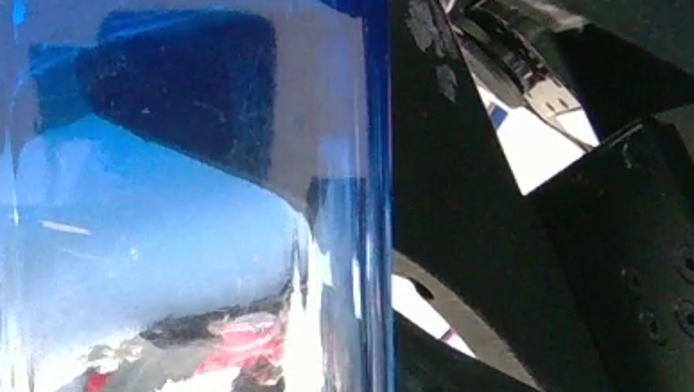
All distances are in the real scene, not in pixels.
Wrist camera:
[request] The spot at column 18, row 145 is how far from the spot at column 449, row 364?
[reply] 0.058 metres.
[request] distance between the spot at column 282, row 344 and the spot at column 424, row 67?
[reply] 0.086 metres.
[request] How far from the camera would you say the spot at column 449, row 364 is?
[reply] 0.100 metres.
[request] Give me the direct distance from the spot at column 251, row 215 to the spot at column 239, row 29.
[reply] 0.022 metres.
